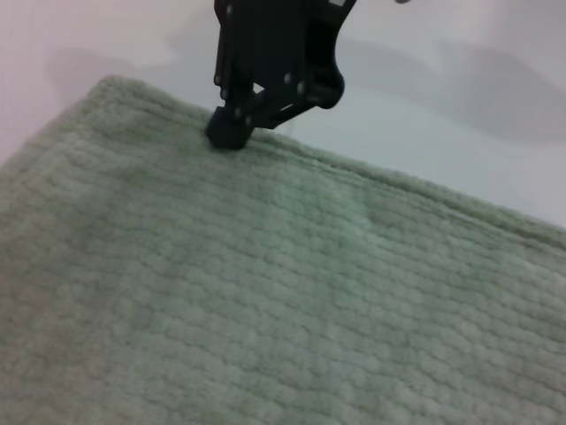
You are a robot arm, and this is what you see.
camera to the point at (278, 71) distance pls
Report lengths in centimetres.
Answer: 25.5cm.
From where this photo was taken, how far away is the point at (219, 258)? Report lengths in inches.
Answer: 9.9in.
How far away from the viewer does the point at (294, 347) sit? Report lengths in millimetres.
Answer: 228mm.
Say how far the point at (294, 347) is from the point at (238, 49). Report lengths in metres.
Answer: 0.146m.
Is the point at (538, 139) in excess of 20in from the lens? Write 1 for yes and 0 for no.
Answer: 0
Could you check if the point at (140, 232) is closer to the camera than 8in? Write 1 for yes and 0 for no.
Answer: 0
